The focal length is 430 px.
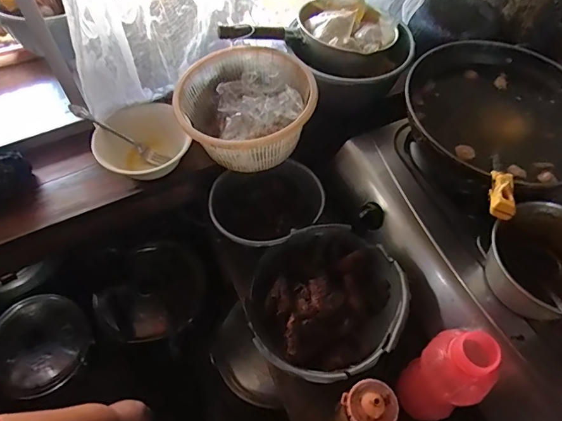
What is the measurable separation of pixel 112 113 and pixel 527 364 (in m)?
0.762

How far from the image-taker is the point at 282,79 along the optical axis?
734mm

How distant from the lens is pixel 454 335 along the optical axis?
1.566ft

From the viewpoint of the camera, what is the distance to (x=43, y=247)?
695 mm

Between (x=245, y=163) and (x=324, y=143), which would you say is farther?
(x=324, y=143)

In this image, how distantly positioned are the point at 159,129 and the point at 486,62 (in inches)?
22.46

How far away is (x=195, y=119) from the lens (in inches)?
29.18

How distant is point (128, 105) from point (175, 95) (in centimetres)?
8.5

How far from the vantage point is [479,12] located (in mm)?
894

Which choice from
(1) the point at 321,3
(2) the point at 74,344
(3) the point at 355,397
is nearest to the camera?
(3) the point at 355,397

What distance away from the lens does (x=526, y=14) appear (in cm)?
86.6

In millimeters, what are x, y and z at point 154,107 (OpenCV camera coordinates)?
(-213, -174, 722)

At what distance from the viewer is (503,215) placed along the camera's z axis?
0.475 metres

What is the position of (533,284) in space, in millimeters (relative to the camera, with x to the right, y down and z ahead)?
(361, 106, 603)

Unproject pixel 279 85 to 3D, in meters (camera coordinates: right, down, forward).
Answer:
(-0.003, -0.217, 0.736)

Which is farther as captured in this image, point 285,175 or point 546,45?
point 546,45

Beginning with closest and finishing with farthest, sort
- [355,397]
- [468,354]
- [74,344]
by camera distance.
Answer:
1. [468,354]
2. [355,397]
3. [74,344]

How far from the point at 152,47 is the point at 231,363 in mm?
814

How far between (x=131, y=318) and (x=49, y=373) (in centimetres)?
25.4

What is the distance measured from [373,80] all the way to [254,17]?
230 mm

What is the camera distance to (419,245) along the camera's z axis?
0.680 m

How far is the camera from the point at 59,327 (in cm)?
118.2
